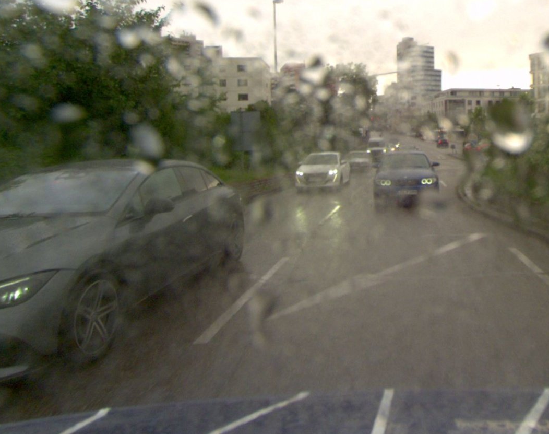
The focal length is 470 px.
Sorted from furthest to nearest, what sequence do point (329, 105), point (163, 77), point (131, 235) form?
point (329, 105)
point (163, 77)
point (131, 235)

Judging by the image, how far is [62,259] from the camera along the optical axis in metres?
4.09

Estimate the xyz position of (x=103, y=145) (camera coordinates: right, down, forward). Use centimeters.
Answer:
(-440, -200, 1428)

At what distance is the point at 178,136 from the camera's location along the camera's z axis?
16.4 meters

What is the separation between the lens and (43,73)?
13309 mm

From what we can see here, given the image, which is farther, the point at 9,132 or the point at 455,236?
the point at 9,132

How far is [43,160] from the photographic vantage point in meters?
11.5

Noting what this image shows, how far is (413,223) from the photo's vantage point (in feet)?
32.2

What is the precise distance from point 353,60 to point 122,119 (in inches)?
1456

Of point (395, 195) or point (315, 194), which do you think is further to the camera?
point (315, 194)

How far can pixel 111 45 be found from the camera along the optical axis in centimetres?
1244

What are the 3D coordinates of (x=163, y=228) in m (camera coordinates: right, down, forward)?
(-0.98, 0.09, 5.00)

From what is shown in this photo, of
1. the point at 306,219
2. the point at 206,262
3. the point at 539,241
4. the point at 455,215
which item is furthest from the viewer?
the point at 306,219

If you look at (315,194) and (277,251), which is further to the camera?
(315,194)

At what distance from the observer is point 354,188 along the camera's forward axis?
18544 millimetres

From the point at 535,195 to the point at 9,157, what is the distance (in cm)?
1045

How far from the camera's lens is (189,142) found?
17.2 m

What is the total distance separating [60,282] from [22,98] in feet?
29.0

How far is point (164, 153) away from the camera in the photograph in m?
16.1

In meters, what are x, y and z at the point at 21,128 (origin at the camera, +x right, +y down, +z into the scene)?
(-5.35, -2.05, 12.05)

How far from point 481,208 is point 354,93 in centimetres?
3586

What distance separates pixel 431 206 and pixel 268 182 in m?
8.93

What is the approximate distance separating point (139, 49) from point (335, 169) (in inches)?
294
